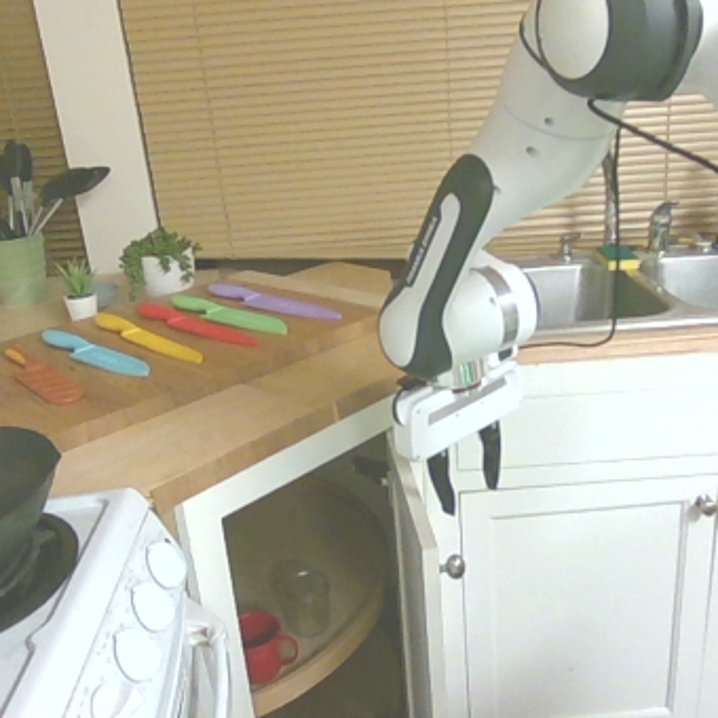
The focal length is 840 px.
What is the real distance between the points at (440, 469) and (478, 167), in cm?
41.9
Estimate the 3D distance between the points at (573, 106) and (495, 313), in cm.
25.5
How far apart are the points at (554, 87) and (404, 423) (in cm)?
44.0
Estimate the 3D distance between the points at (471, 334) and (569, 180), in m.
0.196
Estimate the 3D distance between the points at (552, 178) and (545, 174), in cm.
0.8
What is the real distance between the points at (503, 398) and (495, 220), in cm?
36.6
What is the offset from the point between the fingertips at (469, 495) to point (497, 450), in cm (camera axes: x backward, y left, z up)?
-0.2, -3.6, 5.8
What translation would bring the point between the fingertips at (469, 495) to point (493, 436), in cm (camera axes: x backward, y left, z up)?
0.9, -2.9, 7.8
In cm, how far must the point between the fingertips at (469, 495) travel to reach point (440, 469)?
8.4
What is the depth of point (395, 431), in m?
1.000
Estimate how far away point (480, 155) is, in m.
0.745
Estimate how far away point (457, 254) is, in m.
0.775
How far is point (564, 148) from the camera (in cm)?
70.8
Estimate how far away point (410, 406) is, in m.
0.977
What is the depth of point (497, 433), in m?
1.089
